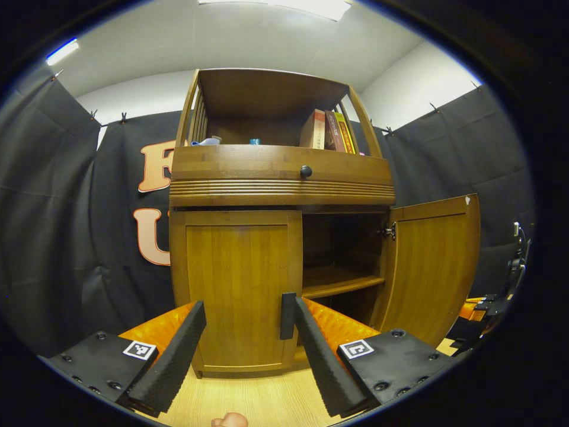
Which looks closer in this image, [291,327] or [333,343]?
[333,343]

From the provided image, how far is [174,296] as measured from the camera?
32.1cm

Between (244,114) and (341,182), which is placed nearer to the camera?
(341,182)

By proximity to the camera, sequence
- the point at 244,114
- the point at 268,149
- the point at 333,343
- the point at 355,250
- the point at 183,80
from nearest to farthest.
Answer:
the point at 333,343, the point at 268,149, the point at 355,250, the point at 244,114, the point at 183,80

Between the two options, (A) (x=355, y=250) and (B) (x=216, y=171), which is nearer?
(B) (x=216, y=171)

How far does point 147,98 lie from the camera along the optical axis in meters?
0.903

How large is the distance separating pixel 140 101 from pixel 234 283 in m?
1.557

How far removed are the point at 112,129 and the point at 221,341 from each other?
139.8 centimetres

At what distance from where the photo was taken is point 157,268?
75.5cm

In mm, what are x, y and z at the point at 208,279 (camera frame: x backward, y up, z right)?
(-346, -155, -151)

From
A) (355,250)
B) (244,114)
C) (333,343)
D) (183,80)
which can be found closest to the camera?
(333,343)

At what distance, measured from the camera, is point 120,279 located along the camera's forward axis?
646 millimetres

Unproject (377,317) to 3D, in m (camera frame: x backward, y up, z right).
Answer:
(-0.453, -0.353, 0.306)

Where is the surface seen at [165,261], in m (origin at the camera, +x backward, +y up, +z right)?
(-0.765, -0.270, -0.570)

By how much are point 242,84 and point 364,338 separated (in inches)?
33.69

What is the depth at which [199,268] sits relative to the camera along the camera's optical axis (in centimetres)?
34.2

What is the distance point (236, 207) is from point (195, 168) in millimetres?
126

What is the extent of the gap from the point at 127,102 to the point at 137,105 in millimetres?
158

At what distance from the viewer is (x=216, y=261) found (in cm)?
35.4

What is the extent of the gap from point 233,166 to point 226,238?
0.557 feet

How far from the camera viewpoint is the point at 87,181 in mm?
553

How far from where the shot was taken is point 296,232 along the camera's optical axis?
40.3 cm

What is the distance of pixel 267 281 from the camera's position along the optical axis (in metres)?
0.380
